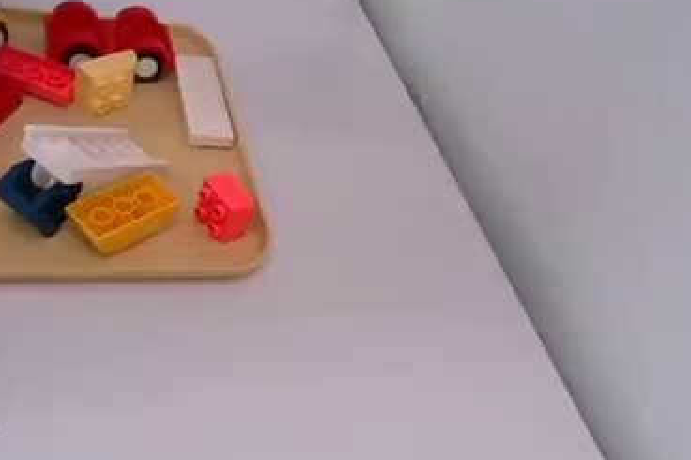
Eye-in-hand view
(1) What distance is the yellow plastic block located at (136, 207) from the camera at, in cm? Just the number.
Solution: 45.1
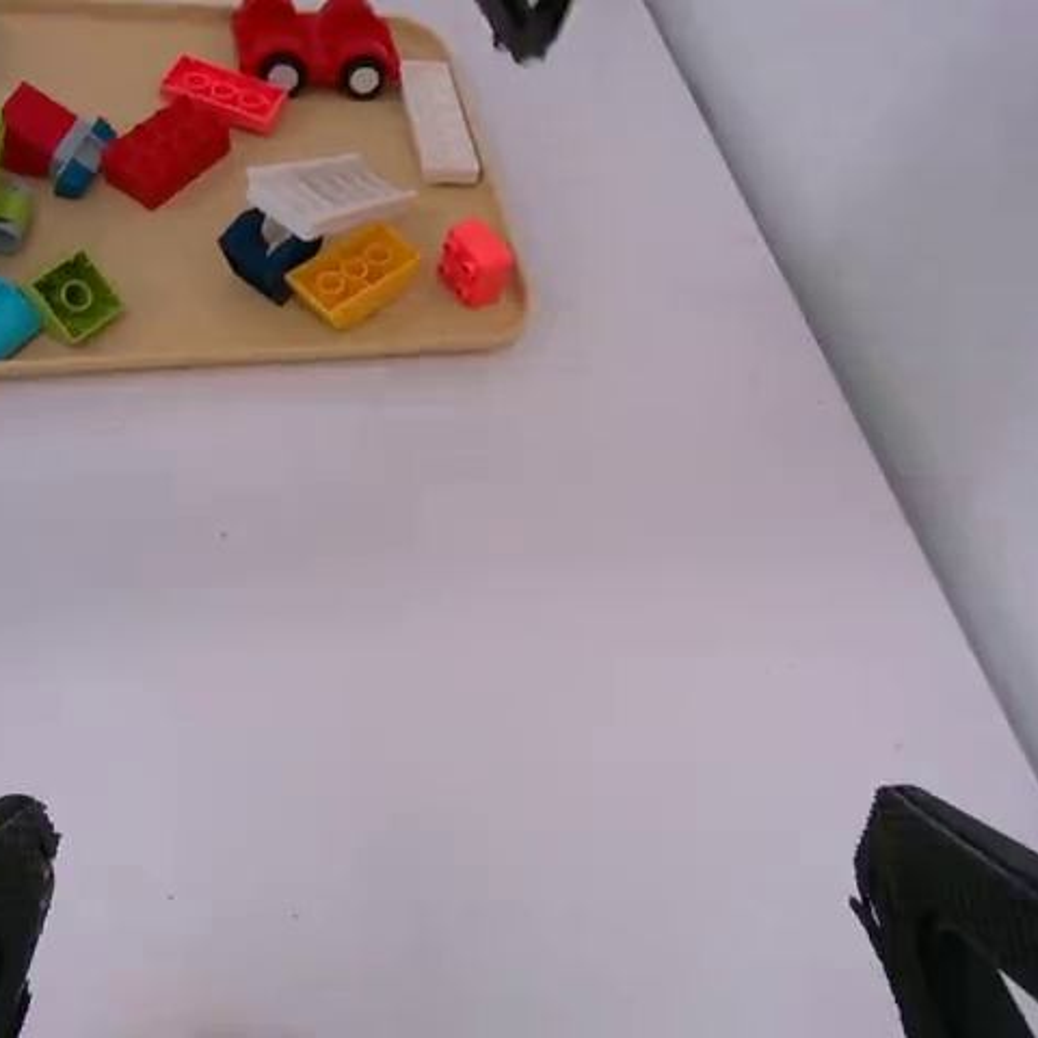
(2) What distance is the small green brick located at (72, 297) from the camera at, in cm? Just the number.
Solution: 39.3
